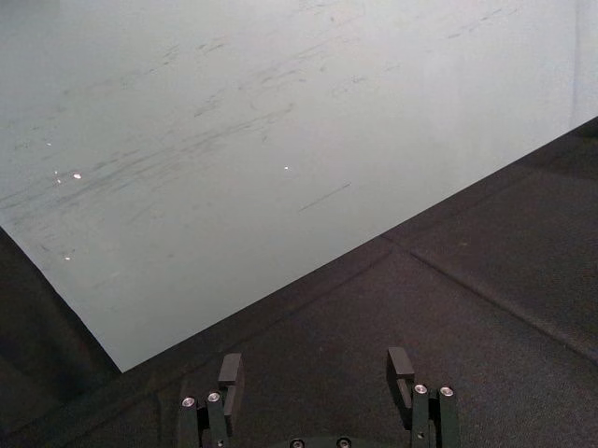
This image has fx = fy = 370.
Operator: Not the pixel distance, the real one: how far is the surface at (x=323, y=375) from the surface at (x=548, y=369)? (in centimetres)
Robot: 23.1 cm
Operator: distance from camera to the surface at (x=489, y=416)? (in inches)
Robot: 13.0 in
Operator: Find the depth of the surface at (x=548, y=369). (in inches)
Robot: 13.9 in
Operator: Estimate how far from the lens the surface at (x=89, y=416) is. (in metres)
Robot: 0.504 m
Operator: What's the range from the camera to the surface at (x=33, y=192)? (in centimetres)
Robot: 53.5 cm
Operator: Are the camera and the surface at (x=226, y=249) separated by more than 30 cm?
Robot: Yes
